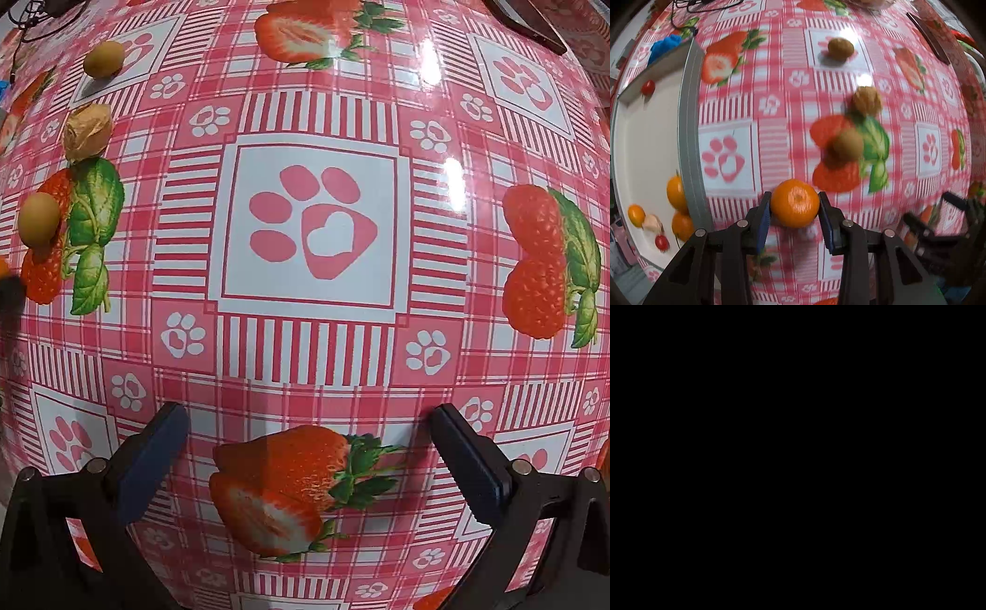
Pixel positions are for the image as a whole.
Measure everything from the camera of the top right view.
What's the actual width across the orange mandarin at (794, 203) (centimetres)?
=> 3.8 cm.
